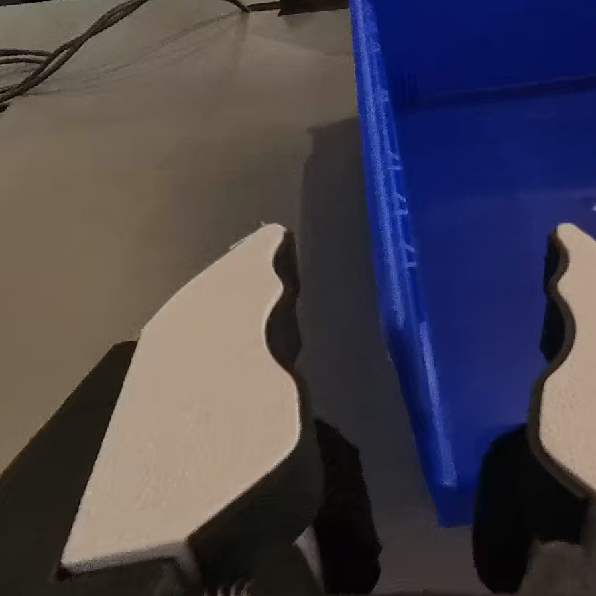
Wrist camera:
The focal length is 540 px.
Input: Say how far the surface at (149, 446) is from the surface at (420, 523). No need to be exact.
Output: Approximately 12 centimeters
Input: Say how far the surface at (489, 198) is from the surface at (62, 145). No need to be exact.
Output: Approximately 28 centimeters
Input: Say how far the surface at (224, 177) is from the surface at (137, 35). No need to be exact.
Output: Approximately 26 centimeters
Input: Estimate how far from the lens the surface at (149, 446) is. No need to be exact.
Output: Approximately 8 centimeters
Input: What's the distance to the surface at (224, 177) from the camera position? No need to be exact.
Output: Approximately 33 centimeters
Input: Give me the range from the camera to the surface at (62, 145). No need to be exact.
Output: Approximately 40 centimeters
